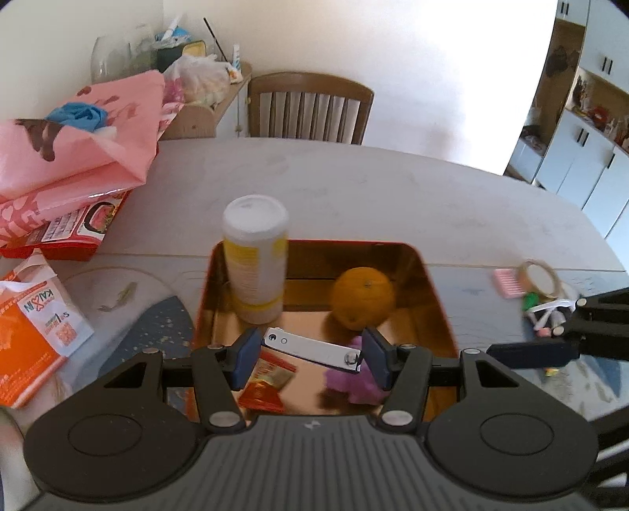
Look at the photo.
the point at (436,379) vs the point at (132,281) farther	The point at (132,281)
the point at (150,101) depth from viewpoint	31.0 cm
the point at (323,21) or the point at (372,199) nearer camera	The point at (372,199)
